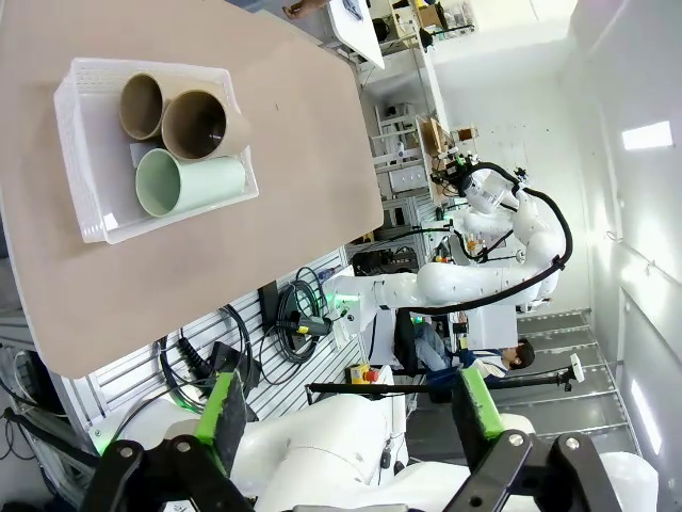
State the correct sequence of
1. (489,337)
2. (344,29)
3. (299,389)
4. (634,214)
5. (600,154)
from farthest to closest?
(600,154) → (634,214) → (489,337) → (344,29) → (299,389)

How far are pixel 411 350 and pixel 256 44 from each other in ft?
8.926

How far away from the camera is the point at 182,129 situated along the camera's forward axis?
17.60 inches

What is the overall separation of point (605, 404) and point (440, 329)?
2185 mm

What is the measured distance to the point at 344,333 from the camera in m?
1.252

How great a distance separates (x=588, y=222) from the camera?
476.4 centimetres

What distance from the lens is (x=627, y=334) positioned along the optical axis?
348.8cm

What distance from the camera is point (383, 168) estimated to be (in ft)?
13.124

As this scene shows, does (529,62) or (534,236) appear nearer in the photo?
(534,236)

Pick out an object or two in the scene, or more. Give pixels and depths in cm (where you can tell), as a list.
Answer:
- cups (176, 139): 43.7 cm
- basket (87, 150)

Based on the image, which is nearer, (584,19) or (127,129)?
(127,129)

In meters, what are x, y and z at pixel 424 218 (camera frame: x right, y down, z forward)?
(0.720, -0.372, 3.257)

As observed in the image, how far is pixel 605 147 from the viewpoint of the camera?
381.6 cm

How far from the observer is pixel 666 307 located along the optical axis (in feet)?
8.570

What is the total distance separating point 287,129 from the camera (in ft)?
2.719

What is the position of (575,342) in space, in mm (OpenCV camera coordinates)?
(3124, 1083, 4400)

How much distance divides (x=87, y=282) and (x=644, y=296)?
4.368 m

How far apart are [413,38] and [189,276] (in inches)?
196.73
